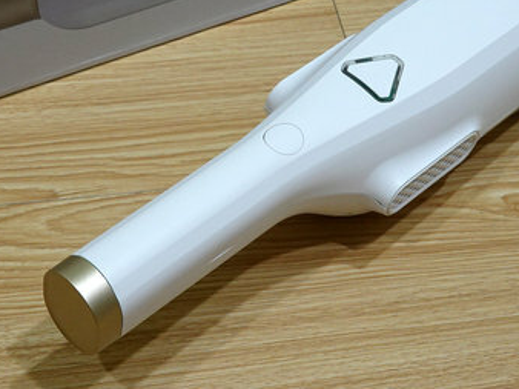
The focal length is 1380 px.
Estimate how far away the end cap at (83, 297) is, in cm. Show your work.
Opposite edges: (56, 264), (110, 345)
Real span: about 4.0 cm
Apparent span = sqrt((110 - 56)^2 + (345 - 264)^2) = 97 px
Depth = focal length * real span / apparent span = 1380 * 4.0 / 97 = 56.9 cm
